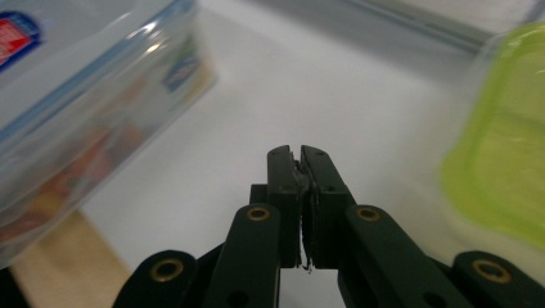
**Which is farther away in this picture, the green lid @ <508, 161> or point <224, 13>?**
point <224, 13>

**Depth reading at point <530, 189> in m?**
about 0.145 meters

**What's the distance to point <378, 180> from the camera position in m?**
about 0.157 meters

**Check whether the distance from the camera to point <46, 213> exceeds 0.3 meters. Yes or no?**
no

